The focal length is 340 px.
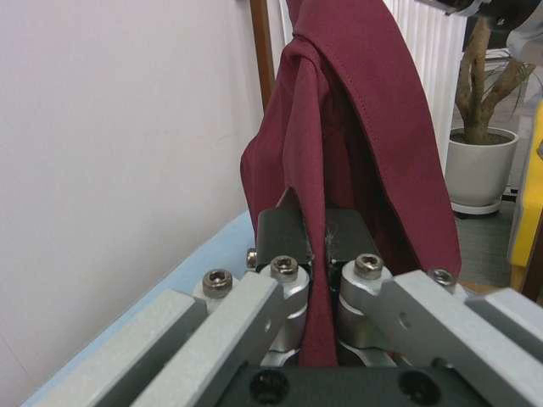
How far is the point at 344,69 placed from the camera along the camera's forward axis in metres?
0.174

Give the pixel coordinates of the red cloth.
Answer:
(340, 160)

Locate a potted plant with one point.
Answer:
[479, 160]
